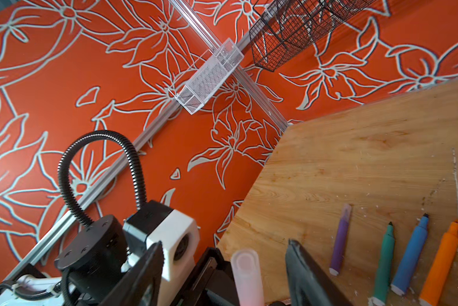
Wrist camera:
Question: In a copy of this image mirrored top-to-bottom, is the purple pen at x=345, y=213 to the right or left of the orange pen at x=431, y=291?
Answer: left

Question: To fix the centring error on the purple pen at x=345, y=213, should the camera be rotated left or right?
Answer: right

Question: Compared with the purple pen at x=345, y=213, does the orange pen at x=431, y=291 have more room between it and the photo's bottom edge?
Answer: no

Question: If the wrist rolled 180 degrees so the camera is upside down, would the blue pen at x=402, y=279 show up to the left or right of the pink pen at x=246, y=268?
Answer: left

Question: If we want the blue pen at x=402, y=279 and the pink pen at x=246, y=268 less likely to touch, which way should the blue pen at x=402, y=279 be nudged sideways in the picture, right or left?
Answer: right

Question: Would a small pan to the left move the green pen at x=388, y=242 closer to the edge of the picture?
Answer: yes

